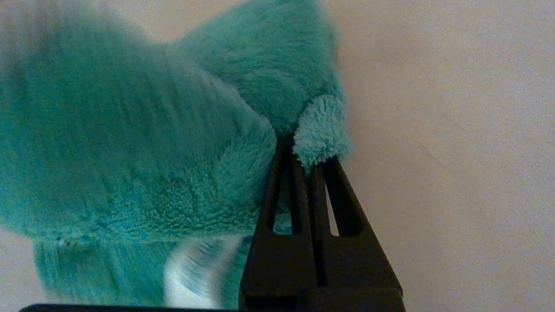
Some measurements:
Depth reading at the point at [427, 263]?

17 centimeters

How far into the scene is the point at [307, 56], counting from the camera?

15 centimeters

Tell me the distance between the camera and the point at [465, 288].

16 centimeters

Check: the point at [389, 246] nearer than 7.5 centimeters to camera?

No

Looking at this photo, what's the depth of the point at [477, 231]?

16 centimeters

